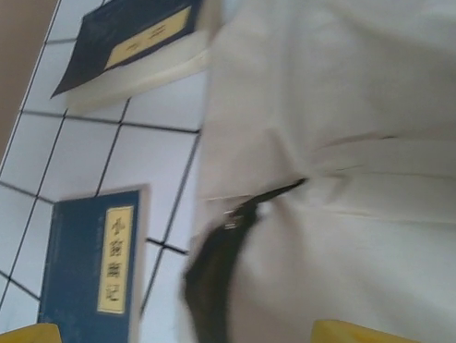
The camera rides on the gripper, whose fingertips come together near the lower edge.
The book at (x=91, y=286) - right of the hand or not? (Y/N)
N
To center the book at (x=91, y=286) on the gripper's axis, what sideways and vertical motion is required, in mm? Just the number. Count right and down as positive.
-80, 139
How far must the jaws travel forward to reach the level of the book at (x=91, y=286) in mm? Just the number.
194
